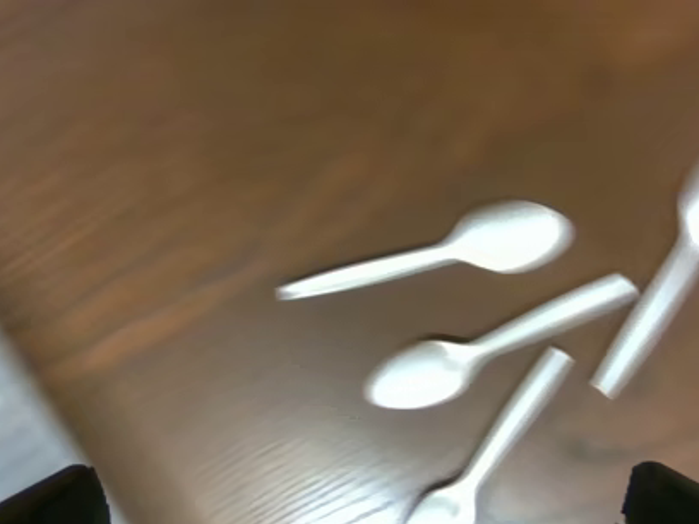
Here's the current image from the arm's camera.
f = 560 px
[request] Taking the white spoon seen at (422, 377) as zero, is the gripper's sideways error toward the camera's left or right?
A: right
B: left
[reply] B
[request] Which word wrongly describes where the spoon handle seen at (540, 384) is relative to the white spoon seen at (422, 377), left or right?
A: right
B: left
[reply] B
